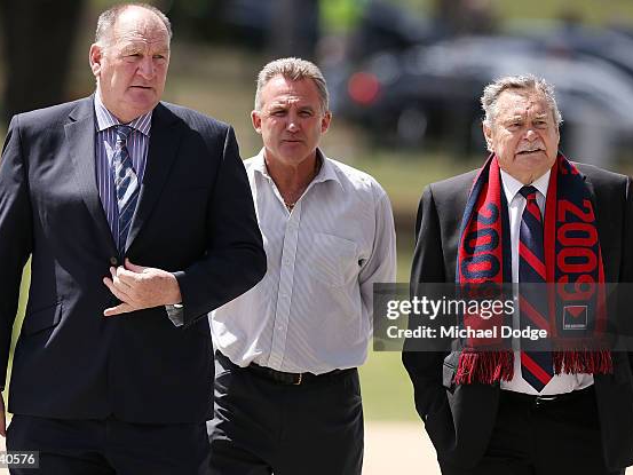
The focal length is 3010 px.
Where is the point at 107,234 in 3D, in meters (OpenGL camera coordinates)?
(-0.63, 0.01, -9.01)

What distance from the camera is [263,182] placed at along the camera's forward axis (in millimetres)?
11086

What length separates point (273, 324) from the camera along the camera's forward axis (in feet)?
35.2

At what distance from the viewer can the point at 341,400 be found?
432 inches

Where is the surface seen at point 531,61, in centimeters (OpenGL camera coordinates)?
(416, 341, -5823)

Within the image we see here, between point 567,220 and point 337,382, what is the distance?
1696 mm

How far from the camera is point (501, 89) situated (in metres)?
9.69

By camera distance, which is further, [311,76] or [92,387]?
[311,76]

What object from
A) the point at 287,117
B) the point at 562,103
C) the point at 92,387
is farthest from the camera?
the point at 562,103

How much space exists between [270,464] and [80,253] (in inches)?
77.0

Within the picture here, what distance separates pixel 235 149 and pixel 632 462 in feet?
5.22

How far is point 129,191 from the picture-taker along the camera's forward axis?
9171 millimetres

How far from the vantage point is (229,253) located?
919 cm

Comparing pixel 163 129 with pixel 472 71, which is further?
pixel 472 71

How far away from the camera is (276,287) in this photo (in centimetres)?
1081

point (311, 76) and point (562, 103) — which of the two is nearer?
point (311, 76)

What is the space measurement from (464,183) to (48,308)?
5.14ft

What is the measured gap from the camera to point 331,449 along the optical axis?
35.8 ft

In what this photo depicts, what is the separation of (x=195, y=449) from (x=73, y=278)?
659 mm

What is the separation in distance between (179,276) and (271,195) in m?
2.17

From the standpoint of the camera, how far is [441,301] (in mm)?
9766

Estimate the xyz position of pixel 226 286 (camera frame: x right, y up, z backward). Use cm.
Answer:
(-27, -15, -912)

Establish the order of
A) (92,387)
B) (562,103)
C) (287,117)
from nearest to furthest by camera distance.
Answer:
(92,387) → (287,117) → (562,103)
